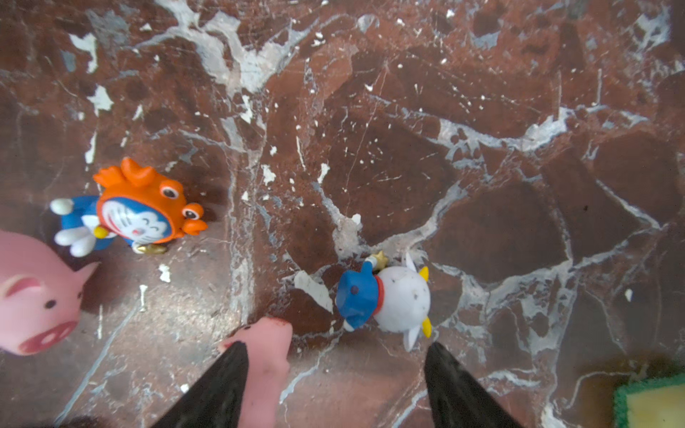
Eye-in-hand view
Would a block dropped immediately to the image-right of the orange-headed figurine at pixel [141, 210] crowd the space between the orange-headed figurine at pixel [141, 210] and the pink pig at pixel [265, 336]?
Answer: Yes
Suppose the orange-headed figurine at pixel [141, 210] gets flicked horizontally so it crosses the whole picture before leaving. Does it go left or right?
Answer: Right
